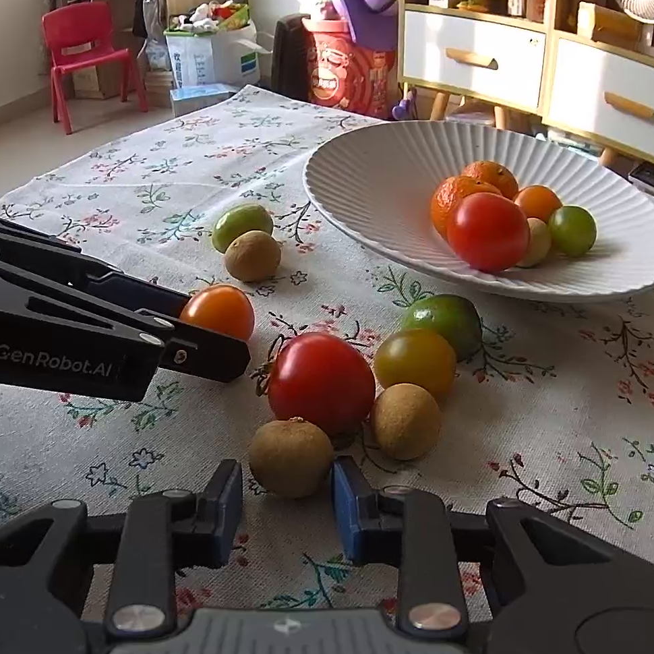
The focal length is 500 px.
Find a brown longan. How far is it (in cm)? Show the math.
Pixel: (291, 458)
Endpoints: (274, 494), (306, 420)
Span in pixels = √((306 − 274)² + (494 − 420)²) = 81 px
Real span ≈ 2.5 cm
Distance from the camera = focal length × real span ÷ span in pixels = 500 × 2.5 ÷ 81 = 15.4 cm
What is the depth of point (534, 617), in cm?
5.0
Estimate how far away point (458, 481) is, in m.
0.159
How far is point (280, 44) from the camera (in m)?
1.219
